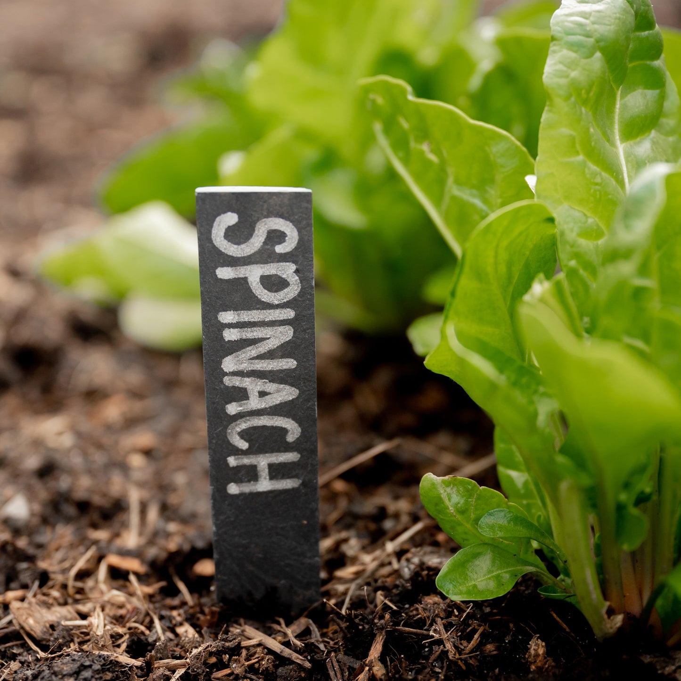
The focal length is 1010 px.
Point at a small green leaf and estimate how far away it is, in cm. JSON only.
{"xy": [448, 158], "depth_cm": 21.3}
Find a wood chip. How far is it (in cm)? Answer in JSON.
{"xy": [275, 645], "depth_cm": 20.4}
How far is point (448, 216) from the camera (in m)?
0.22
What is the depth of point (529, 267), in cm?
18.6
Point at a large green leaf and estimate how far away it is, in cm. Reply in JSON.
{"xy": [495, 327], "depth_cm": 18.4}
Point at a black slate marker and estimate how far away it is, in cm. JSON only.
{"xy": [261, 394], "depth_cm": 20.1}
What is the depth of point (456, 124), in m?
0.20
